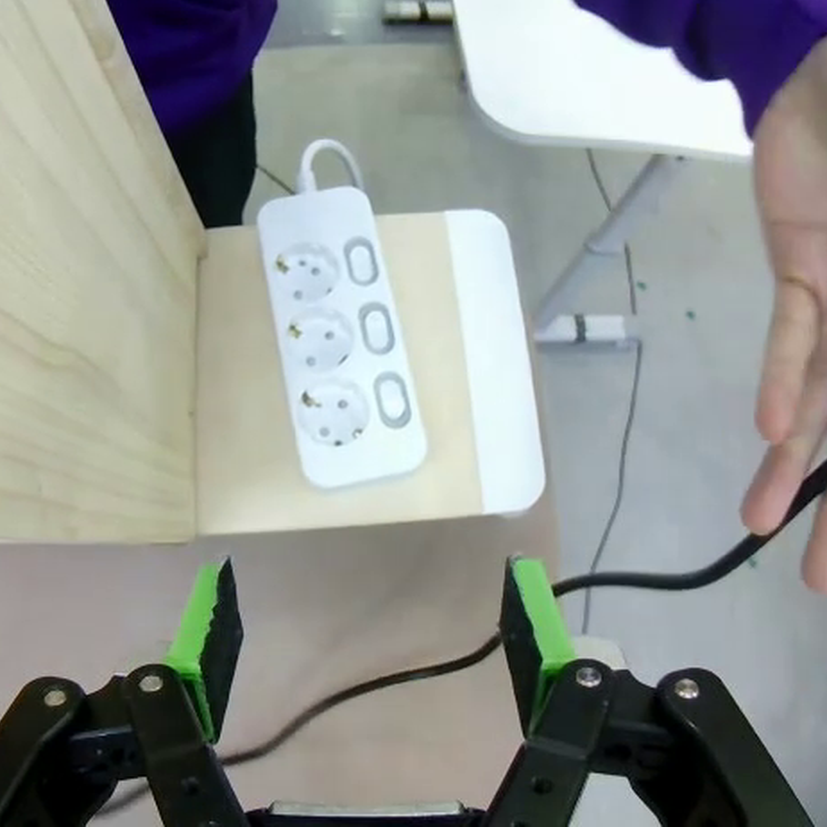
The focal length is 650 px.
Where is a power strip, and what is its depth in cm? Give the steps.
Location: (355, 410)
Opposite edges: (280, 349), (399, 323)
Size in pixels = √((399 − 280)² + (349 − 323)²) = 122 px
True size ≈ 6.8 cm
Distance from the camera = focal length × true size / size in pixels = 650 × 6.8 / 122 = 36.2 cm
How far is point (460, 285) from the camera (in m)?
0.404
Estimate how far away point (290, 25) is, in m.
1.618
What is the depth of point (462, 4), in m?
0.533
